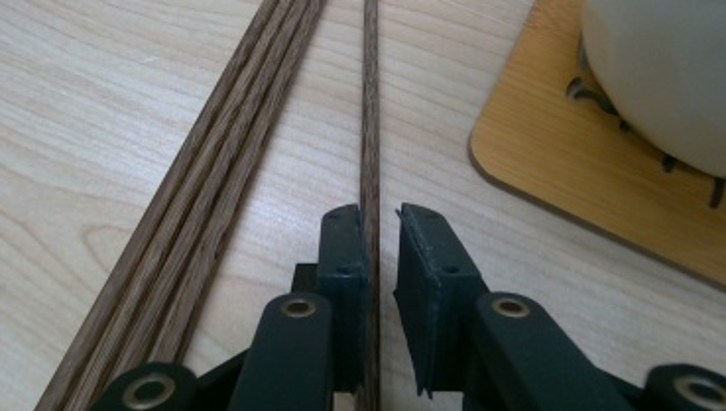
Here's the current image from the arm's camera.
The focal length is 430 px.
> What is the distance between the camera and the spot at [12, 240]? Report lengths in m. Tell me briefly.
Somewhere near 0.121 m.
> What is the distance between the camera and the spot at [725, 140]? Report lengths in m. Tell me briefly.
Somewhere near 0.100 m.
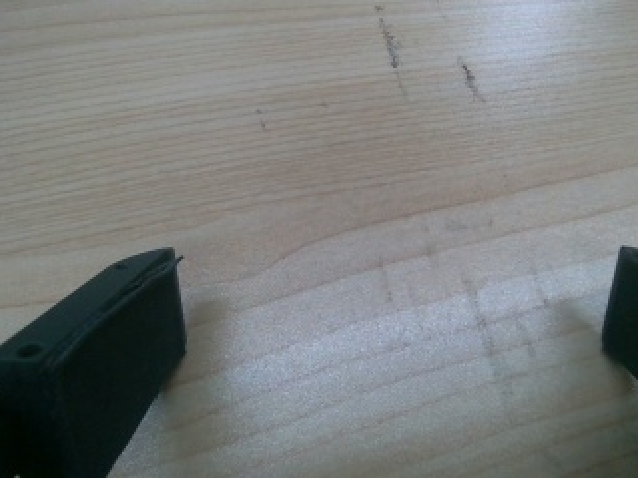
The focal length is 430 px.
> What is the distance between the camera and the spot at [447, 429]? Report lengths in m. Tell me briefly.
Somewhere near 0.093 m.
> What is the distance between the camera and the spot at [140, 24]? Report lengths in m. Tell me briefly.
Somewhere near 0.150 m.
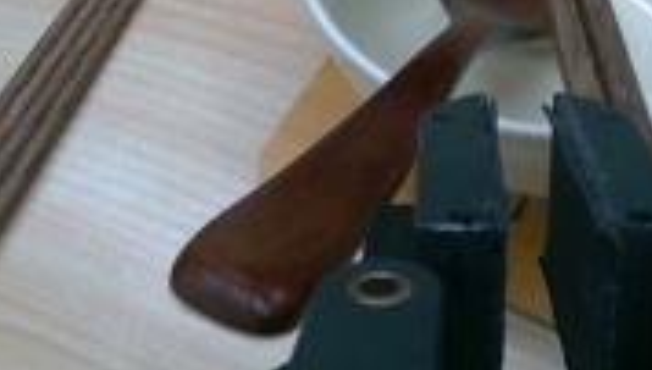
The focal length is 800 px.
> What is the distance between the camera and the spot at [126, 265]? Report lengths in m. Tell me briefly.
Somewhere near 0.223 m.
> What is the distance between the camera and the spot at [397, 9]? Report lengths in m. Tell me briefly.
Somewhere near 0.214 m.
